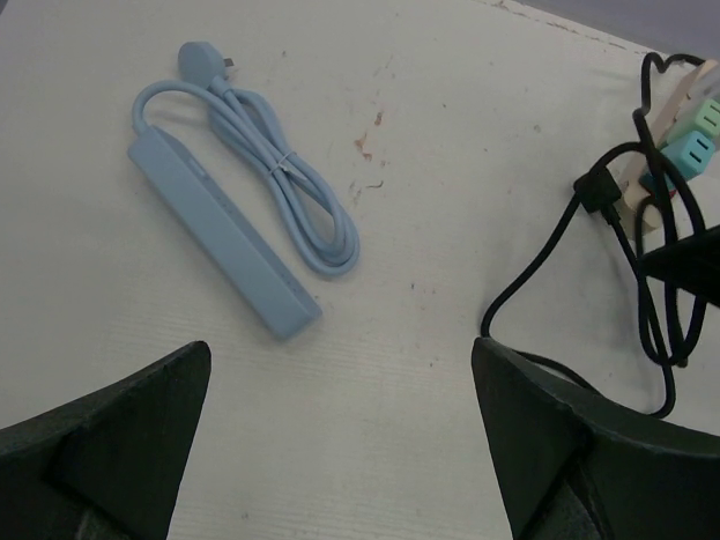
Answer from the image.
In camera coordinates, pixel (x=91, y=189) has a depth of 33 cm.
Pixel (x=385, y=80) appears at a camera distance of 41 cm.
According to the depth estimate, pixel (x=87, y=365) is 29 cm from the camera.
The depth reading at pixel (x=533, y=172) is 42 cm.
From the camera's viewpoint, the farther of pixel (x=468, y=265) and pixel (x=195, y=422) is pixel (x=468, y=265).
